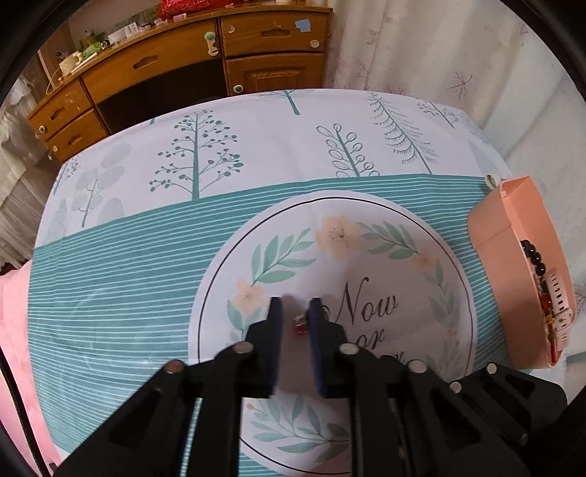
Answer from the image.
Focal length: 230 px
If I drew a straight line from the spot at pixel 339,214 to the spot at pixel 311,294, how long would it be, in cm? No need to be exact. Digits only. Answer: 6
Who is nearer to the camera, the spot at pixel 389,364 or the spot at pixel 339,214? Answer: spot at pixel 389,364
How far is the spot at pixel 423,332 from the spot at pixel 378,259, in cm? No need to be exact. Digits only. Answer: 6
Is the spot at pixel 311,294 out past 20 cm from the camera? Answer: no
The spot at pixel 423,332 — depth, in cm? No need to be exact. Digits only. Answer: 12
